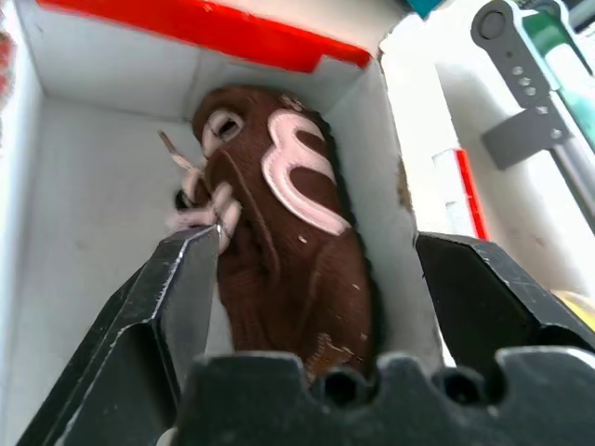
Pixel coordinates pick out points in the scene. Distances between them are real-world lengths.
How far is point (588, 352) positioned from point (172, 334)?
0.068m

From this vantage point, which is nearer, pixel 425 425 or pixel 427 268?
pixel 425 425

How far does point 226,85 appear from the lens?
16.8 cm

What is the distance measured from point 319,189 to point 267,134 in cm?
3.3

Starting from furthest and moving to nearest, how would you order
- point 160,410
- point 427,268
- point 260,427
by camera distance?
point 427,268, point 160,410, point 260,427

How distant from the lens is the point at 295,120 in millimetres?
169

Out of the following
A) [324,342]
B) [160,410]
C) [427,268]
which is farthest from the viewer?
[324,342]

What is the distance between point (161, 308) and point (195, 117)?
12.7cm

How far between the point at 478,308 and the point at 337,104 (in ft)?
0.472

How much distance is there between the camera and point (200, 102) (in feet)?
0.568

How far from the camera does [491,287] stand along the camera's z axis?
0.071 meters

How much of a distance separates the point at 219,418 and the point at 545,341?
5.3 cm

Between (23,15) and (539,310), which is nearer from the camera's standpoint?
(539,310)

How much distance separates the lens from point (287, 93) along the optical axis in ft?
0.595

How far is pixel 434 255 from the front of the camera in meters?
0.093

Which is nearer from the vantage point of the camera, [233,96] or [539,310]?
[539,310]

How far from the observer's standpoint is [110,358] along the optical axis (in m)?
0.055

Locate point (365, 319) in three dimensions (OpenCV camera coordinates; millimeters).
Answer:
(28, 37, 139)

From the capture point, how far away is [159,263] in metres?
0.073

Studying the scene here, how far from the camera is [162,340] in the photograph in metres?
0.061

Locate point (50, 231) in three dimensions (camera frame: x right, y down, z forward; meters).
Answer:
(-0.092, 0.004, 0.138)

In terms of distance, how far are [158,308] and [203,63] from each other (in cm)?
12.8

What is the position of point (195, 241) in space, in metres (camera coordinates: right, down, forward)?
(-0.021, 0.004, 0.082)
